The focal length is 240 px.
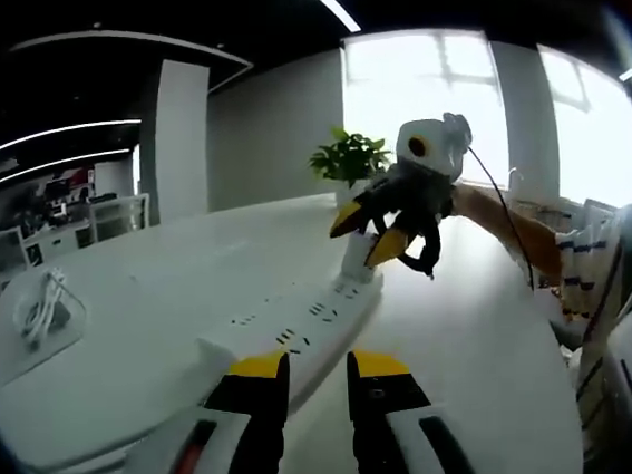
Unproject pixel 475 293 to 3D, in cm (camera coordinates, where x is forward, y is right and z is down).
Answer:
(25.8, 21.6, 7.6)

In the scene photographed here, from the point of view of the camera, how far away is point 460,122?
0.687 ft

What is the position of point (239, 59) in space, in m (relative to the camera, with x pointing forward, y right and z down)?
(2.355, -1.009, -2.370)

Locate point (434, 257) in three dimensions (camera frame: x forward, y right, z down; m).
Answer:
(0.221, 0.122, 0.020)

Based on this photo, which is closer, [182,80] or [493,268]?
[493,268]

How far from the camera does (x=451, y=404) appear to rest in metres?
0.113

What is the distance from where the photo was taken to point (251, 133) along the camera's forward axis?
291.3cm

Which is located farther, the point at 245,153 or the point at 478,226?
the point at 245,153

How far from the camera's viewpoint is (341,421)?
0.113 metres

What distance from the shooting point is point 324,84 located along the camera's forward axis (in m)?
2.281

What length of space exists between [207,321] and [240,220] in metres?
0.629

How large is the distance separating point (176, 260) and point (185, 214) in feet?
8.174

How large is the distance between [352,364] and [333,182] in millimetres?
977

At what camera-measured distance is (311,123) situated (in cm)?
247.7

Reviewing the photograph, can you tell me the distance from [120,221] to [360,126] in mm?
2309

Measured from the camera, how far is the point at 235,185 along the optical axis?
325.0 centimetres

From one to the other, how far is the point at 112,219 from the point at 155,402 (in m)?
1.518

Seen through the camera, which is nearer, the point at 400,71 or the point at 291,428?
the point at 291,428

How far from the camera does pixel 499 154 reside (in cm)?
156.1

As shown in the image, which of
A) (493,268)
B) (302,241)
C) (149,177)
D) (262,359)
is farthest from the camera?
(149,177)

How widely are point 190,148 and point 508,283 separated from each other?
3.046 metres

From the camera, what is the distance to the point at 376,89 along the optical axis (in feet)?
6.732

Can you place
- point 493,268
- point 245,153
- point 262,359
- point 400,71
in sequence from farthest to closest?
point 245,153
point 400,71
point 493,268
point 262,359
